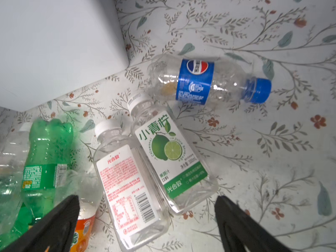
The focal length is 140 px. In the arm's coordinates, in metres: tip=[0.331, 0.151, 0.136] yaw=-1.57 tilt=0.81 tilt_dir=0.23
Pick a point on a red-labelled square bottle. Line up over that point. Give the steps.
Red-labelled square bottle: at (125, 185)
Spot straight below the gripper: (162, 189)
Gap right in the image ≈ -0.045 m
Gap up in the image ≈ 0.004 m
Image right, in the arm's axes = (cos(yaw), sin(yaw)) = (cos(-1.57), sin(-1.57)) = (0.001, -1.000)
Image up, in the arm's axes = (-sin(yaw), cos(yaw)) = (1.000, 0.001)
Move = gap right · image right + gap up · image up = -0.045 · (0.001, -1.000) + 0.004 · (1.000, 0.001) = (0.004, 0.045) m
Target = tip + move = (0.331, 0.151) + (0.004, 0.045) = (0.335, 0.196) m
Length of the move = √(0.004² + 0.045²) = 0.045 m
Lined up before moving (within 0.02 m)? 0.045 ≥ 0.02, so no
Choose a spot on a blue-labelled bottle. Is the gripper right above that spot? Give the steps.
Blue-labelled bottle: at (199, 82)
Spot straight below the gripper: (162, 189)
Gap right in the image ≈ 0.055 m
Gap up in the image ≈ 0.119 m
Image right, in the arm's axes = (cos(yaw), sin(yaw)) = (cos(-1.57), sin(-1.57)) = (0.001, -1.000)
Image up, in the arm's axes = (-sin(yaw), cos(yaw)) = (1.000, 0.001)
Move = gap right · image right + gap up · image up = 0.055 · (0.001, -1.000) + 0.119 · (1.000, 0.001) = (0.119, -0.055) m
Target = tip + move = (0.331, 0.151) + (0.119, -0.055) = (0.450, 0.096) m
Length of the move = √(0.119² + (-0.055)²) = 0.131 m
Lined up (within 0.02 m)? 0.131 ≥ 0.02, so no
